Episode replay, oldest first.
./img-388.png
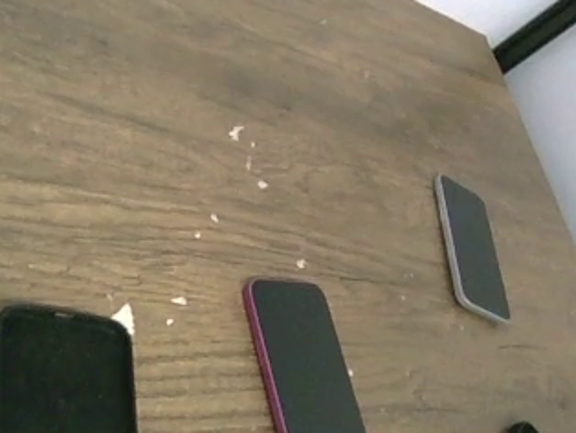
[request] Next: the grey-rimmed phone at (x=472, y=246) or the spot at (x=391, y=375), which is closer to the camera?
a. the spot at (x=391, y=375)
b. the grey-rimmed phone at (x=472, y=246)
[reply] a
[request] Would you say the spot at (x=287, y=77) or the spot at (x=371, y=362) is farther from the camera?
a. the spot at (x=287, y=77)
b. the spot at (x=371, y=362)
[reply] a
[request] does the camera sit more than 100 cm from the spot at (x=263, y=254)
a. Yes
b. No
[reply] b
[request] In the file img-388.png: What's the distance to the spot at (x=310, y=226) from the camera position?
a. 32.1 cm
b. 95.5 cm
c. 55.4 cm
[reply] c
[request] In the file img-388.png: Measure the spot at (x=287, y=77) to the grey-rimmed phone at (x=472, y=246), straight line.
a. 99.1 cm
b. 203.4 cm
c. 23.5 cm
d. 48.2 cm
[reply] c
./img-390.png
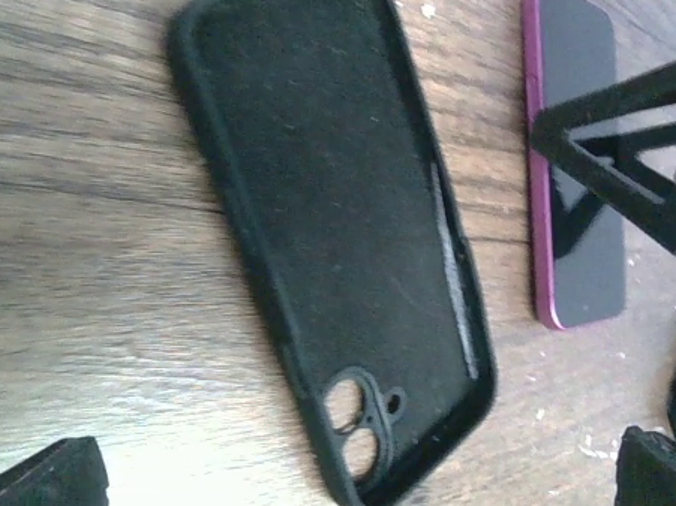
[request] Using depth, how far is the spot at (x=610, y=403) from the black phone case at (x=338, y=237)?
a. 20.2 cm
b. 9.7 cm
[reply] a
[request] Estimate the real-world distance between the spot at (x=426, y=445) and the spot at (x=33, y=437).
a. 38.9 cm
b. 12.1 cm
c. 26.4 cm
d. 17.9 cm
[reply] b
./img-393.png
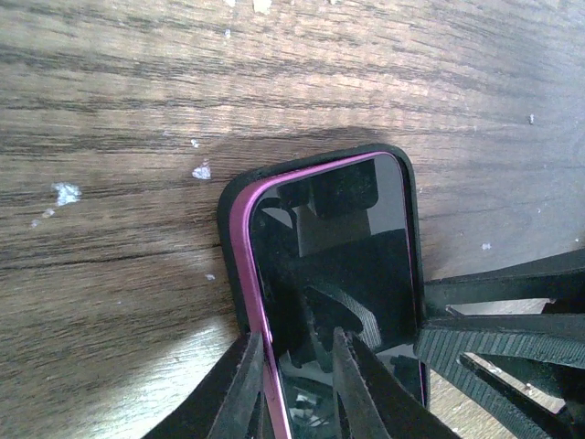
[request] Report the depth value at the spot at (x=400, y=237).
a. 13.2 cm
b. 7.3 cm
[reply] a
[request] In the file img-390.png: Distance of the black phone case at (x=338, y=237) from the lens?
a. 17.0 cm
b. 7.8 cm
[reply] a
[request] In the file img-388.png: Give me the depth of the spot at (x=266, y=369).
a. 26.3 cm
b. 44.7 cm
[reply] b
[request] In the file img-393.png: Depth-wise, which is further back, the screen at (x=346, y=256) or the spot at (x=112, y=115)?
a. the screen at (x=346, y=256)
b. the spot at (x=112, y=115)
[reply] a
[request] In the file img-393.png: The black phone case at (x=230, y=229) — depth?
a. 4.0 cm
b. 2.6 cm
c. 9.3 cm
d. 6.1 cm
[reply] c
